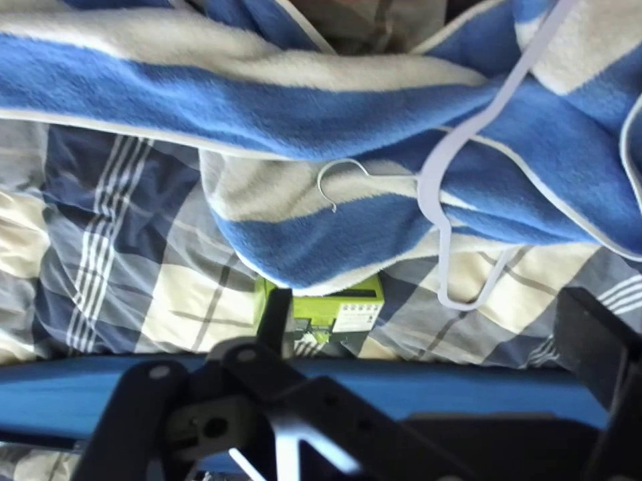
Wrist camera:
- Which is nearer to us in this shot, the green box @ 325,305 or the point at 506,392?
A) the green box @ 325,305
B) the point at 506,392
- A)
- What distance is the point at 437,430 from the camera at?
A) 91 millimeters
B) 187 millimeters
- A)
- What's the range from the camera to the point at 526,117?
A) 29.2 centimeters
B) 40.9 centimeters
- B)
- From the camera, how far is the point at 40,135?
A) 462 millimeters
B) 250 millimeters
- A)
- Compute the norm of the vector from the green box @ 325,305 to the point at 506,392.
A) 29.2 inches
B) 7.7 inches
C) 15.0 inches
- C)
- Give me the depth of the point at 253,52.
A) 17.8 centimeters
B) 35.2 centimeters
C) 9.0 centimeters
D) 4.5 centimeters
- B)
